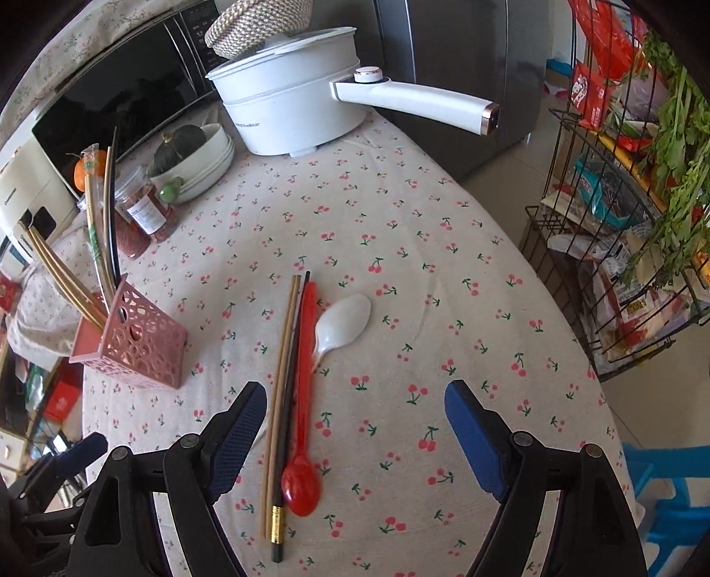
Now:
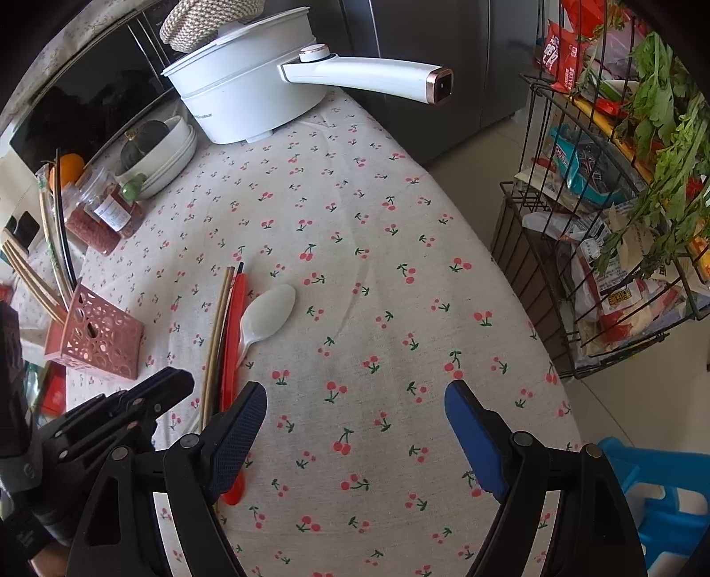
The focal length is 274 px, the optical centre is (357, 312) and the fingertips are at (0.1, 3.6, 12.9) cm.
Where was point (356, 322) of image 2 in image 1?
[432, 330]
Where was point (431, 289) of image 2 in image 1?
[493, 300]
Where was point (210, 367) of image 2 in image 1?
[280, 374]
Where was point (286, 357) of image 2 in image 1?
[364, 363]
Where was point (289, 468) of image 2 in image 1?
[372, 471]
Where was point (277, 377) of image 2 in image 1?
[356, 382]
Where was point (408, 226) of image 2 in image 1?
[466, 245]
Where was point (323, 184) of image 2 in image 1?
[380, 202]
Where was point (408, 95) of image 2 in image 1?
[463, 126]
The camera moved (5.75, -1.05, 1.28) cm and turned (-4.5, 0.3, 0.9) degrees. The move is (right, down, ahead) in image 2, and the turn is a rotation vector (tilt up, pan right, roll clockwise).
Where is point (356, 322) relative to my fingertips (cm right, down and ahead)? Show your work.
In image 1: (432, 330)
Lens distortion: small
Corrected for the turn = (432, 330) rotated by (4.5, -0.3, -0.9) degrees = (430, 307)
Parallax in x = 430 - 356 = 74 px
Pixels from centre = 430 - 357 = 73 px
Depth = (focal length * move right - pixels from centre * move ahead) / parallax = (274 * 5.75 - 73 * 1.28) / 74 = (1575.5 - 93.44) / 74 = 1482.06 / 74 = 20.0 cm
Right of the camera = (x - centre x) * depth / focal length = (356 - 357) * 20.0 / 274 = -0.1 cm
Down from the camera = (y - centre y) * depth / focal length = (322 - 312) * 20.0 / 274 = 0.7 cm
Offset = (right, down, depth) - fingertips = (-0.1, 0.7, 20.0) - (0.1, 3.6, 12.9) = (-0.2, -2.9, 7.1) cm
Between the fingers? no
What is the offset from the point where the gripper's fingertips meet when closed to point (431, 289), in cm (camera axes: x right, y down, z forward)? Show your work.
In image 1: (493, 300)
Lens distortion: too large to triangulate
Depth ~ 19.3 cm
Right of the camera ~ 5.4 cm
Down from the camera ~ -1.7 cm
Offset = (right, down, depth) - fingertips = (5.4, -1.7, 19.3) - (0.1, 3.6, 12.9) = (5.3, -5.3, 6.4) cm
Between the fingers? no
